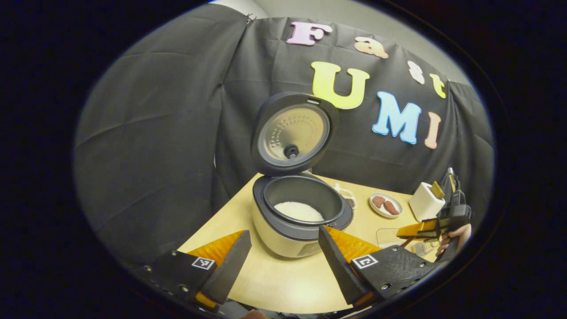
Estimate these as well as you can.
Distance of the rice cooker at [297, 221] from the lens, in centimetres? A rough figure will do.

26

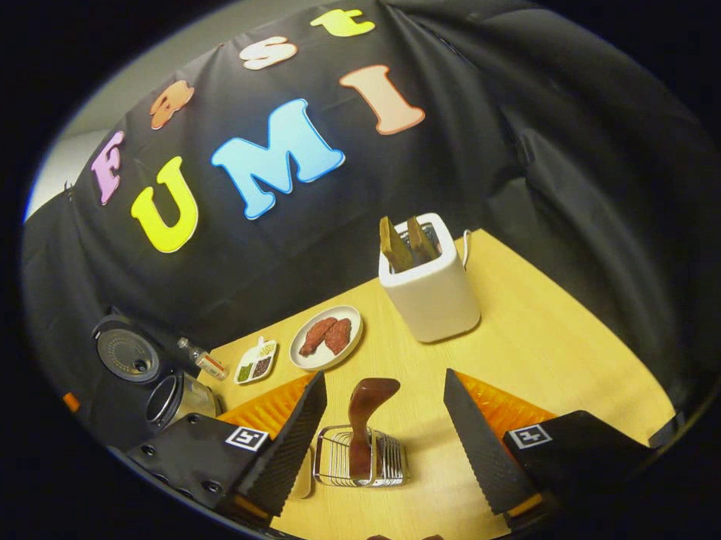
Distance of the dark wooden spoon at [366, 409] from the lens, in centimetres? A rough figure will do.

16

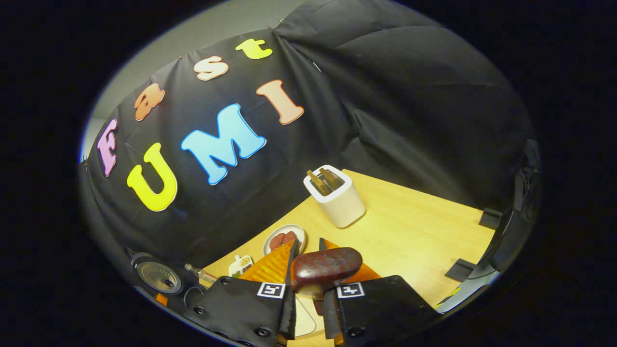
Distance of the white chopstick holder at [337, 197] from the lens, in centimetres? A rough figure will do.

43

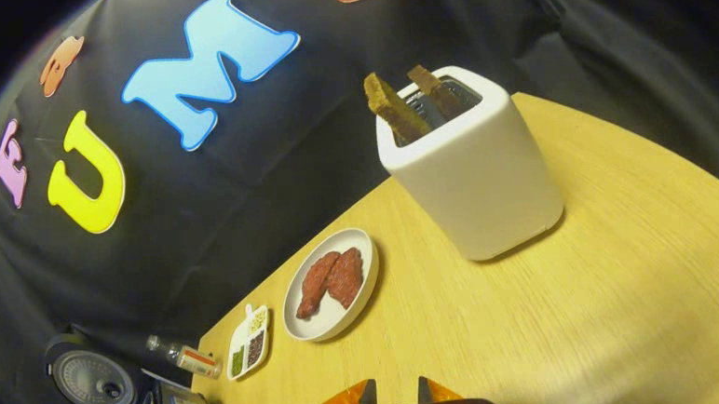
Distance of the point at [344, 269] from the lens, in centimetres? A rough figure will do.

43

